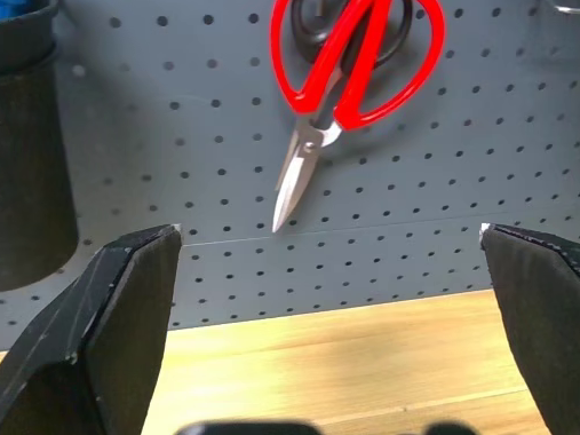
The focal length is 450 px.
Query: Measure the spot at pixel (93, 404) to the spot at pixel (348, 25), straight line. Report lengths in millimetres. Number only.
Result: 200
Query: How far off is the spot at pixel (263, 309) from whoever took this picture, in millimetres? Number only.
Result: 387
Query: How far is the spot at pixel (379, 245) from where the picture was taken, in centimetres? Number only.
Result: 35.9
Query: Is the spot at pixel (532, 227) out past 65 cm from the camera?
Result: no
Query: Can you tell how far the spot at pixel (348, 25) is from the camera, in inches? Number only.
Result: 8.5
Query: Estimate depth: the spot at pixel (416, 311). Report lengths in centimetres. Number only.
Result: 39.9
